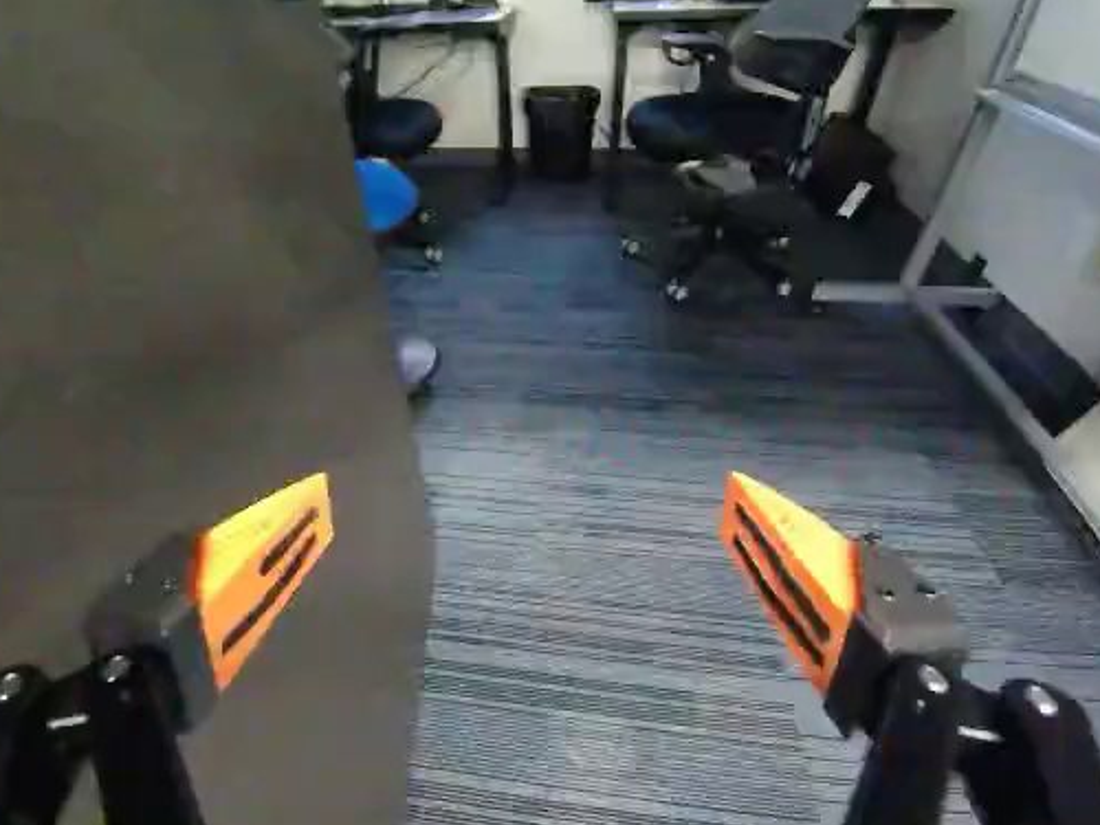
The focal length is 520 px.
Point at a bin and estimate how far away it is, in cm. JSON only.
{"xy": [562, 130], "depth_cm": 255.8}
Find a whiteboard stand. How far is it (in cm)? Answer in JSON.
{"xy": [993, 381], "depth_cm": 126.9}
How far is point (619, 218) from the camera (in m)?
2.318
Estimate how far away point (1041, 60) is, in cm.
113.0
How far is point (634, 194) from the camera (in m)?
2.503
